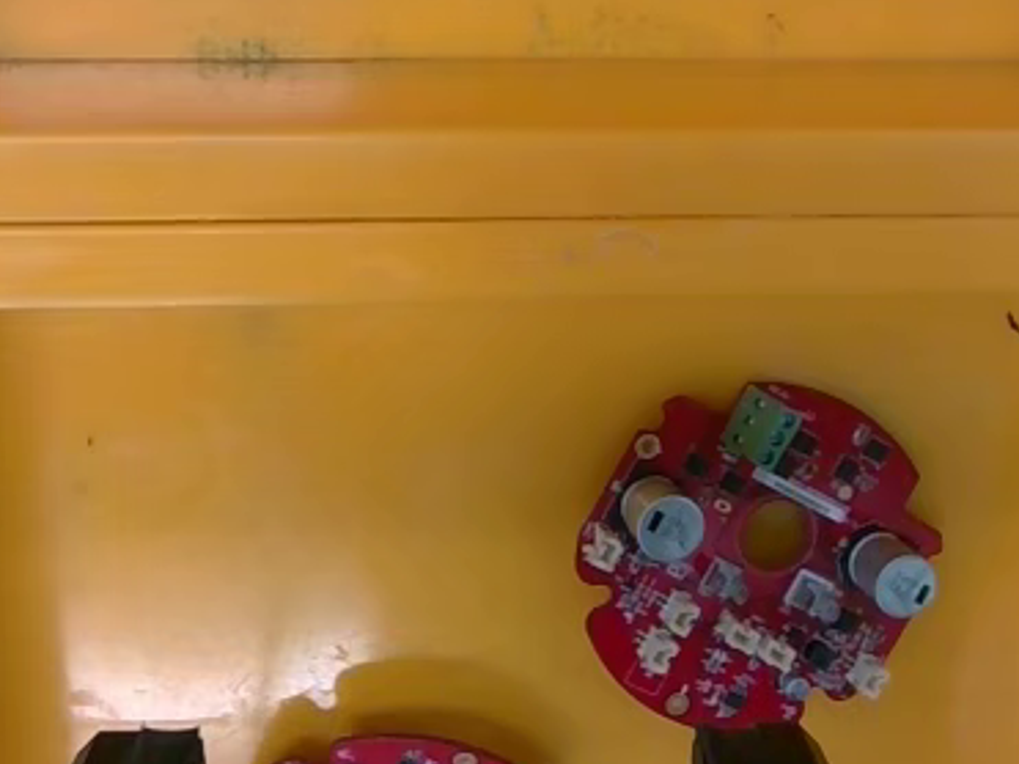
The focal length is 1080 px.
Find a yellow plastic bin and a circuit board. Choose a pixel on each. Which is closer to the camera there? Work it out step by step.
Yellow plastic bin: at (278, 67), depth ≈ 23.8 cm
Circuit board: at (710, 616), depth ≈ 26.7 cm
Compare the depths: 23.8 < 26.7
Closer: yellow plastic bin
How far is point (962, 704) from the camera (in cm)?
29.8
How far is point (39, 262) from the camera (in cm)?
18.2
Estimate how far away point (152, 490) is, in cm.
26.5
